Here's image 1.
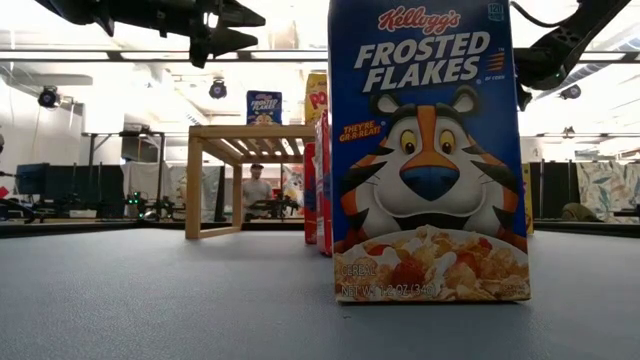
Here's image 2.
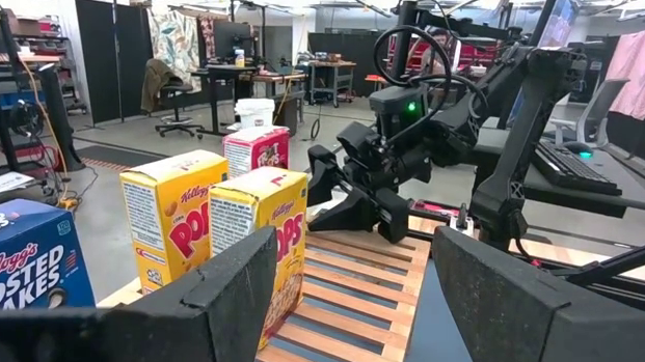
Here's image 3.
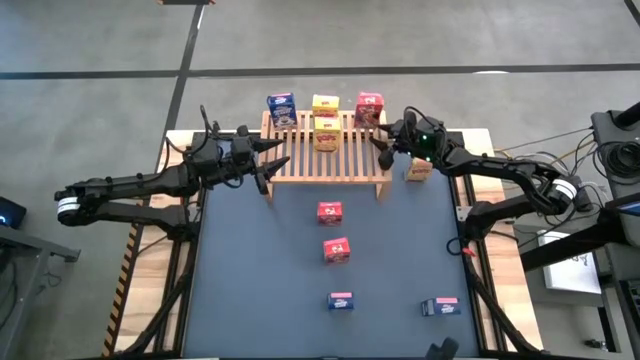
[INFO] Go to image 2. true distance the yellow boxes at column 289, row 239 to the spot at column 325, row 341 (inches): 3.4
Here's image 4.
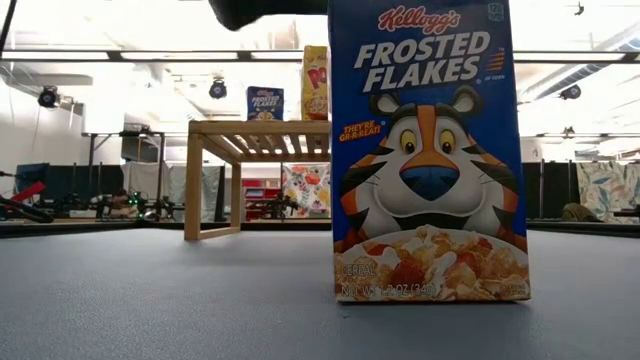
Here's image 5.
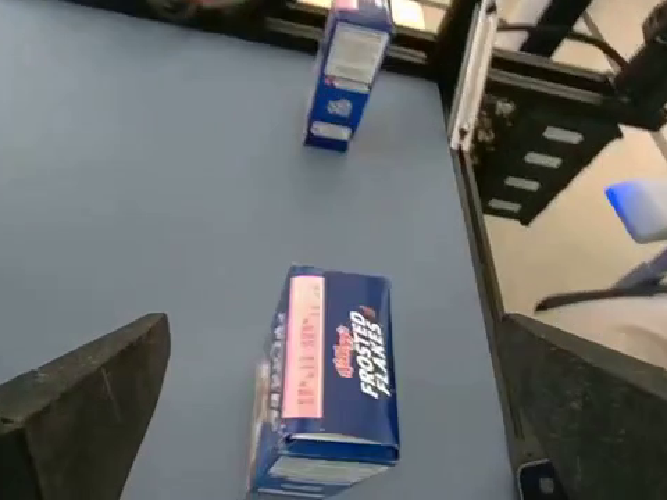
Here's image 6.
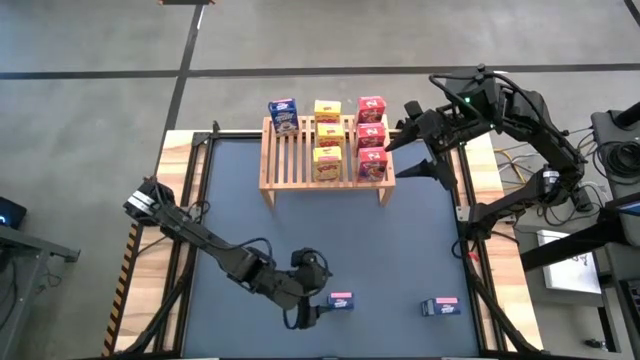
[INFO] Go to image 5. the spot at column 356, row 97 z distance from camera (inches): 14.4
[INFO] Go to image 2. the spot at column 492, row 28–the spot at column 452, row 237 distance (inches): 48.4
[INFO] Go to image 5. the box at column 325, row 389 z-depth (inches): 6.0
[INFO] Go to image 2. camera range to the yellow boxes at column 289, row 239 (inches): 10.1
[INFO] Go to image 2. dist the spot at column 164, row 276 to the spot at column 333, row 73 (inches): 236.3
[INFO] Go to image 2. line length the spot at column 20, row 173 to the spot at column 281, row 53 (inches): 151.4
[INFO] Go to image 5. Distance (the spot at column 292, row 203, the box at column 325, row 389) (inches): 9.1
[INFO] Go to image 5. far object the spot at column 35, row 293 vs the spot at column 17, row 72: spot at column 17, row 72
